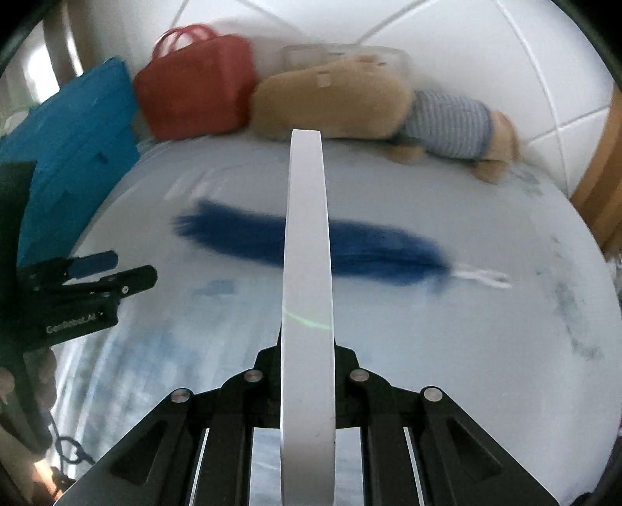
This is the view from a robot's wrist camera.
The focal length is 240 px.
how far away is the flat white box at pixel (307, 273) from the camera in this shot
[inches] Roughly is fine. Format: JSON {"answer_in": 3}
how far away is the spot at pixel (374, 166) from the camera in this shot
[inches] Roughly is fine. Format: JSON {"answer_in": 13}
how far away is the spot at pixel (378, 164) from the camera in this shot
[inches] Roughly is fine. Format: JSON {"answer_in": 13}
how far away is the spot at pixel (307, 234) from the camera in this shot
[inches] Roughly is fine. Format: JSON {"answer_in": 4}
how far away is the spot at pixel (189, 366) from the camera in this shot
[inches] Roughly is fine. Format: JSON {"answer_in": 8}
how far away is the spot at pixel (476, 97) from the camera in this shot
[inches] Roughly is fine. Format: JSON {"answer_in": 13}
